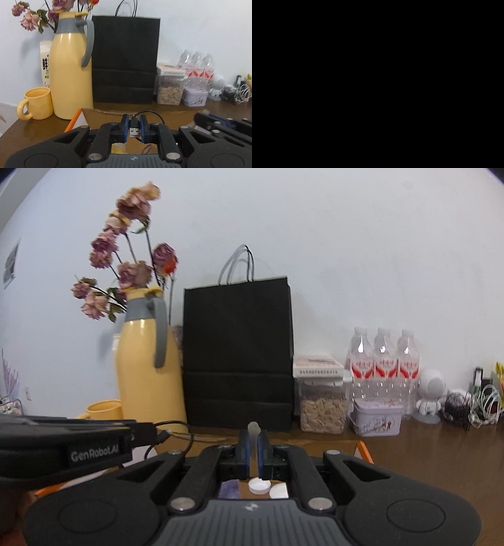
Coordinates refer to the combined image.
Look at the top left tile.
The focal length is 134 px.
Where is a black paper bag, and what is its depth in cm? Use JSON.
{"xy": [125, 58], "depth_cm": 47.0}
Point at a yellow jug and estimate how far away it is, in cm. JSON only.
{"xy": [71, 80], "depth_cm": 33.2}
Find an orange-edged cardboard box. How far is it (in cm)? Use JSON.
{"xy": [73, 121], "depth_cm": 24.3}
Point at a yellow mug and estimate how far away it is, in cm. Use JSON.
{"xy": [37, 104], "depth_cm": 31.4}
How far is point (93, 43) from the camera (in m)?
0.310
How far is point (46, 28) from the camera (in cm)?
50.1
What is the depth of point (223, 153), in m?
0.052
